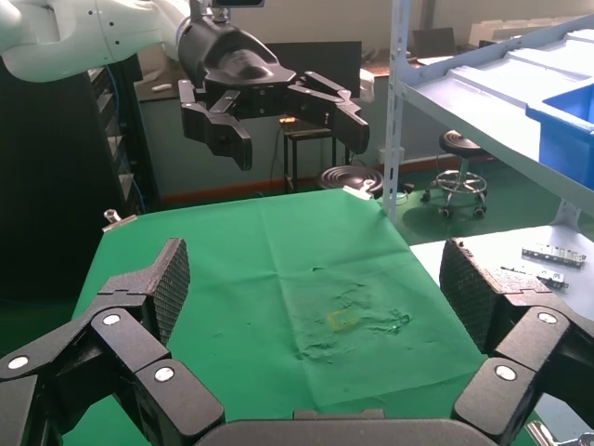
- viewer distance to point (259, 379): 53.2 centimeters
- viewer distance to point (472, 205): 253.7 centimeters
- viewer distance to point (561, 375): 9.6 centimeters
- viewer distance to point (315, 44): 211.9 centimeters
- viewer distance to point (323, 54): 214.4 centimeters
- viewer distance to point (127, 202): 194.6 centimeters
